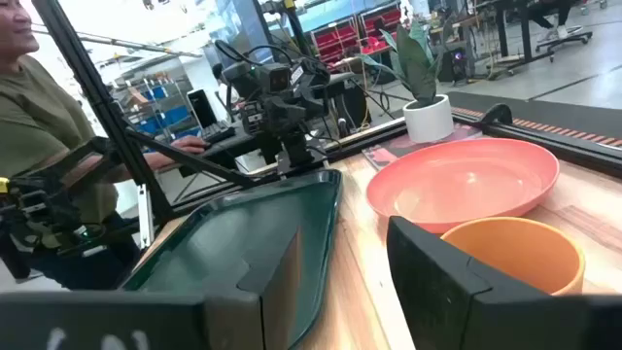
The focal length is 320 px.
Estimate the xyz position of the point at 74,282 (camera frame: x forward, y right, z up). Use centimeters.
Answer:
(84.7, -65.6, -28.1)

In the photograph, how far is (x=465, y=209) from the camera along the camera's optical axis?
42.1 centimetres

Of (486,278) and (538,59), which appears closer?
(486,278)

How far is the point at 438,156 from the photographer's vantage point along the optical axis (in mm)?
551

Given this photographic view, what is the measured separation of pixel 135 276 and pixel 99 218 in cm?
38.6

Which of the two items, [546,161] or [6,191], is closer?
[546,161]

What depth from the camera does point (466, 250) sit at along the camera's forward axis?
0.745 feet

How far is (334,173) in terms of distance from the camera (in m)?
0.65

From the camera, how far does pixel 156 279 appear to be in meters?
0.52

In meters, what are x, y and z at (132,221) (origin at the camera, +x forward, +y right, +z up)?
(0.800, -0.467, -0.108)

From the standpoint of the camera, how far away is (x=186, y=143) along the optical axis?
1096 mm

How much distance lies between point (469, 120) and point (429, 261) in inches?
27.64

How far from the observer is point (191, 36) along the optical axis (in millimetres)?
4081

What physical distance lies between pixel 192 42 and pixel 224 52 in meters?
4.00

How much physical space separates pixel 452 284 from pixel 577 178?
1.506ft

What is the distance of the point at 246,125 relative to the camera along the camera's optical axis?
56.6 cm

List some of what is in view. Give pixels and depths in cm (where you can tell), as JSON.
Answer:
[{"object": "person", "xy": [43, 146]}, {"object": "cup", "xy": [515, 255], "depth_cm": 21.7}]

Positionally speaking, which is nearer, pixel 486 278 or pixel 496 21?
pixel 486 278
